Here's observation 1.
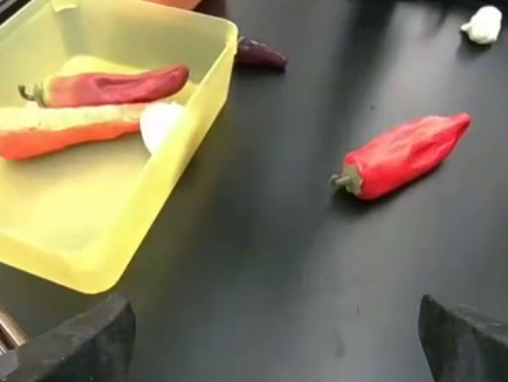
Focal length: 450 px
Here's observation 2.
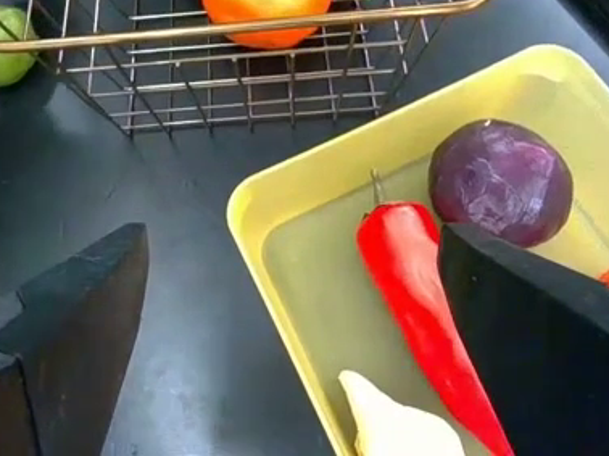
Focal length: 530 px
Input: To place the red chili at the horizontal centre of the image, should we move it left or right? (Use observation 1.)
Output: Right.
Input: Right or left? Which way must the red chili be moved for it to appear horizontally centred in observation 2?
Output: Left.
